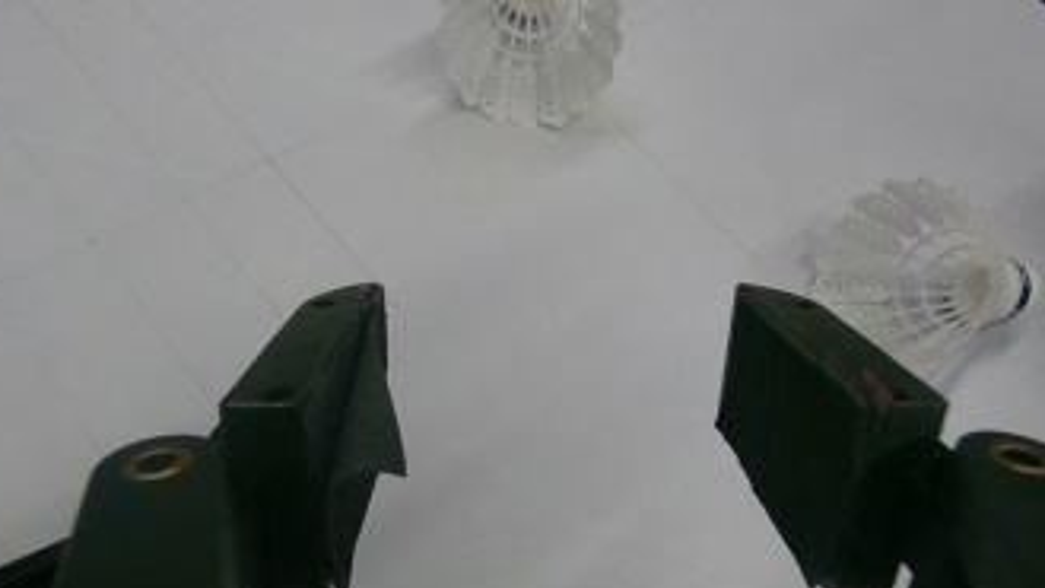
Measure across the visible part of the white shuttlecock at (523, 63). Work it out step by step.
True size ≈ 5.9 cm
Edges: (449, 63), (611, 63)
Size in the image = 611 - 449 = 162 px
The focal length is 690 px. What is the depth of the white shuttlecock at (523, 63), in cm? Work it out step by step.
Distance from the camera = focal length · true size / size in the image = 690 · 5.9 / 162 = 25.1 cm
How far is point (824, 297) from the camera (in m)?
0.253
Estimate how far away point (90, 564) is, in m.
0.061
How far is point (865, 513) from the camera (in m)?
0.082
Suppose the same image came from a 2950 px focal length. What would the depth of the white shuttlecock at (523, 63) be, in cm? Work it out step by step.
Distance from the camera = focal length · true size / size in the image = 2950 · 5.9 / 162 = 107.4 cm
